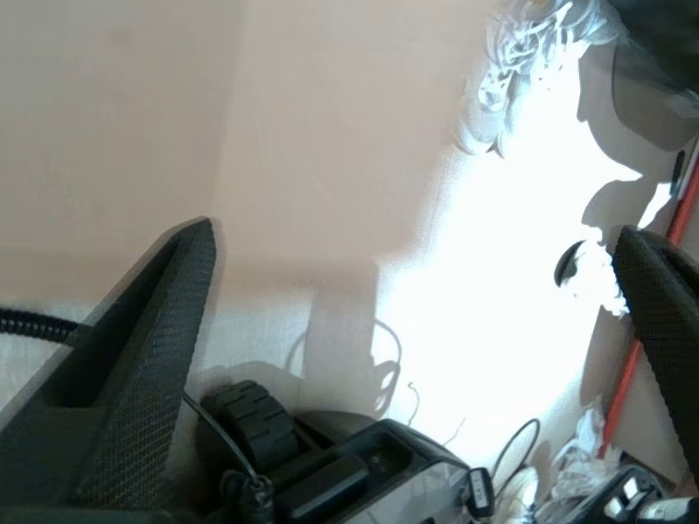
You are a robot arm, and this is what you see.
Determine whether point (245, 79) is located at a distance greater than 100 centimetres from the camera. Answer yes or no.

No.

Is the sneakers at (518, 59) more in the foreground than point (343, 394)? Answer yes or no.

Yes.

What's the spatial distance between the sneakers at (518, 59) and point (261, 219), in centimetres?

~38.0 centimetres

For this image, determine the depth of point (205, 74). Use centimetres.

Roughly 52.1 centimetres.

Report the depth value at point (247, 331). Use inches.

Looks like 27.6 inches.

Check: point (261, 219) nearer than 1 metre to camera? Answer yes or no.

Yes.

